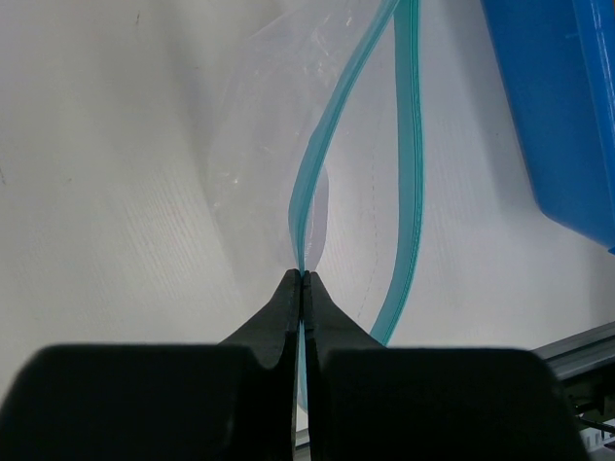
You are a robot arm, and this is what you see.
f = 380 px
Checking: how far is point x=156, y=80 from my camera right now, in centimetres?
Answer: about 28.6 centimetres
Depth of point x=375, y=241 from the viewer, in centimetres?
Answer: about 34.4 centimetres
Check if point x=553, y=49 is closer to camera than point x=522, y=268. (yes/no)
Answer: yes
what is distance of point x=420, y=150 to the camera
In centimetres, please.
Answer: about 32.7 centimetres
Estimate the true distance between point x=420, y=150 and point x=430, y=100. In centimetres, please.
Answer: about 4.2 centimetres
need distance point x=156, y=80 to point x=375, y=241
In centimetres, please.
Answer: about 22.3 centimetres
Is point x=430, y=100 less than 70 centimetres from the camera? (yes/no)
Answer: yes
